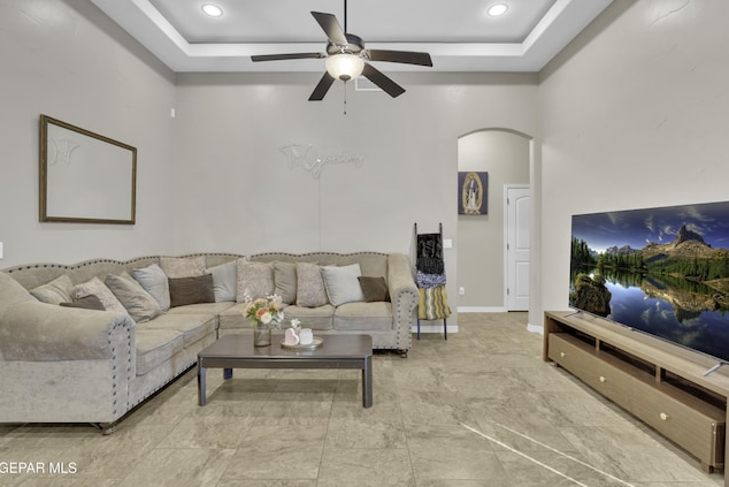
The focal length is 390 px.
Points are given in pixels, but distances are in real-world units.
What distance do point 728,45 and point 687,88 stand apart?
0.33 metres

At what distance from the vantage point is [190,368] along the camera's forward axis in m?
3.60

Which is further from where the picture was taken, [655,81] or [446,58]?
[446,58]

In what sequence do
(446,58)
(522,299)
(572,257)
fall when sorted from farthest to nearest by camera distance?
1. (522,299)
2. (446,58)
3. (572,257)

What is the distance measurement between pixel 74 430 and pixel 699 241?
3.92m

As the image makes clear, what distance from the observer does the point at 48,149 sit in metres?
3.04

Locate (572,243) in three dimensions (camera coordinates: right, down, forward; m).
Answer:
(1.92, 0.00, 3.60)

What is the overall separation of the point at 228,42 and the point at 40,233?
9.19ft

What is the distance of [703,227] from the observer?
7.14 ft

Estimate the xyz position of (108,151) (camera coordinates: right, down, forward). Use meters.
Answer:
(-2.43, -0.87, 3.70)

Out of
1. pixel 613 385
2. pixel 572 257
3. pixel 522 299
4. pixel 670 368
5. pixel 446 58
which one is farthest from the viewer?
pixel 522 299

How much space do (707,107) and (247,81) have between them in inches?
176

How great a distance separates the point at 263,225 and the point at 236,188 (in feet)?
1.89

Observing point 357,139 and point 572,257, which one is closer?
point 572,257

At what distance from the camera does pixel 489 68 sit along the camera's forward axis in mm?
4748

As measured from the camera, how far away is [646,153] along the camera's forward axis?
2.98 m

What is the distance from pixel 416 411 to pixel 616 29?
3.54 m

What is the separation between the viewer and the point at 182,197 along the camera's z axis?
487 cm

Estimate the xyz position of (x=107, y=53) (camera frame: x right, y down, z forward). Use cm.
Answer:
(-242, -179, 368)

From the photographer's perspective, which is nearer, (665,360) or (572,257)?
(665,360)

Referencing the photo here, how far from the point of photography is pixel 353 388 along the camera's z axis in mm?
3081

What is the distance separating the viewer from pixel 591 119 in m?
3.71

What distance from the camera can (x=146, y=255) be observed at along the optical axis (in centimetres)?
433
